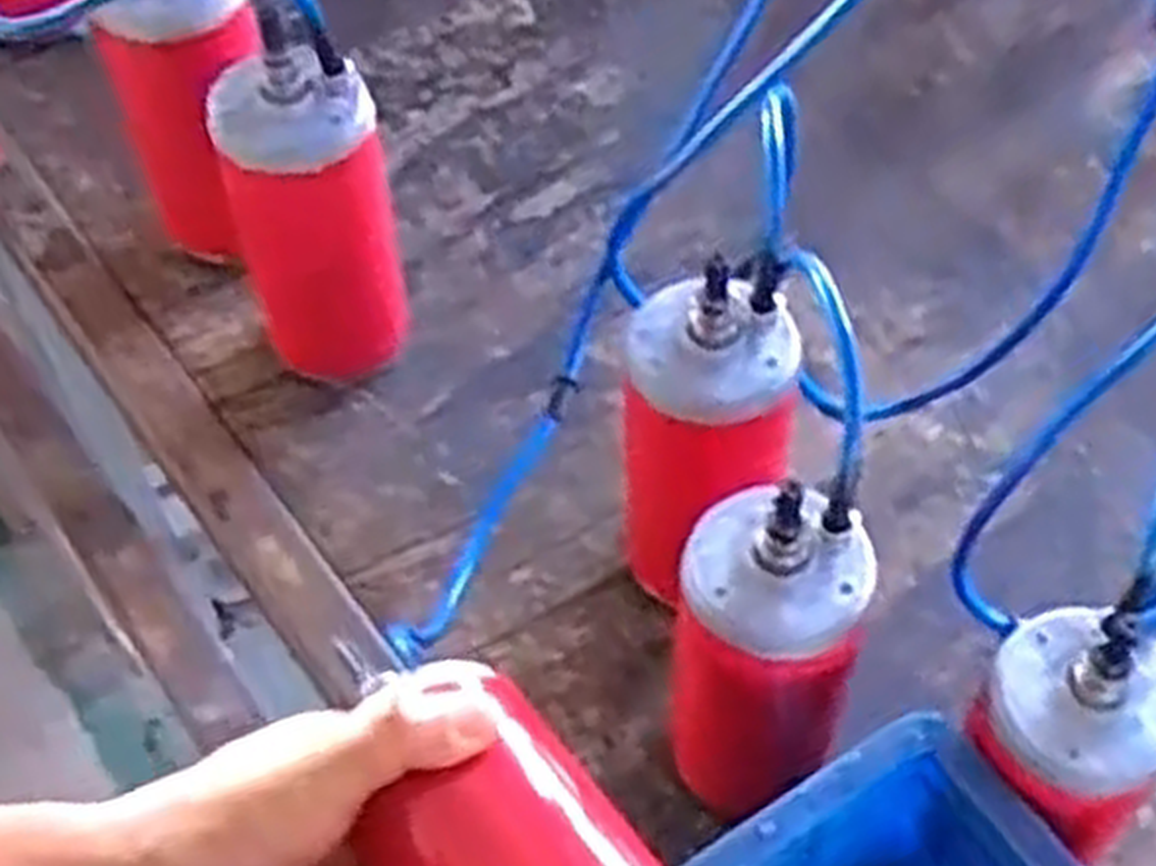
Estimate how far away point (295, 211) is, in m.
0.695
